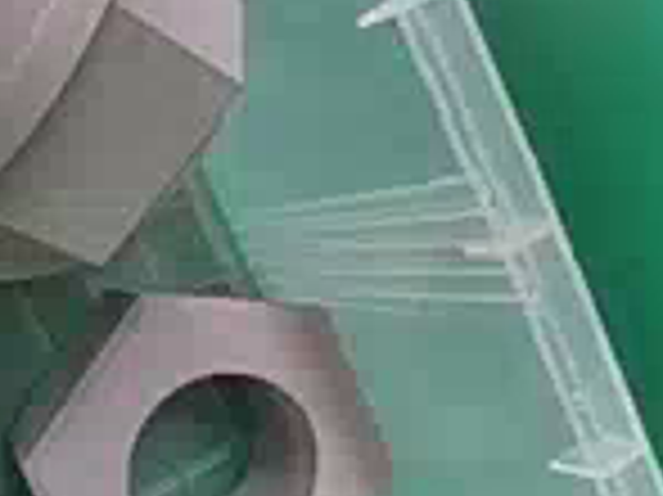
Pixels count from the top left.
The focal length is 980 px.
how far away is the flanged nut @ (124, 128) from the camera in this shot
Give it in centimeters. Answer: 16.9cm
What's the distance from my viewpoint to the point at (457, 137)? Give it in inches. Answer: 7.0in
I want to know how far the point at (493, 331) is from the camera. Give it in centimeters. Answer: 19.5cm
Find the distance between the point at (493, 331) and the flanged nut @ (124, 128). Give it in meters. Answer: 0.082m
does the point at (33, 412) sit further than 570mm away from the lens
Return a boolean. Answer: false
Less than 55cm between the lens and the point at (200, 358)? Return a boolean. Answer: true
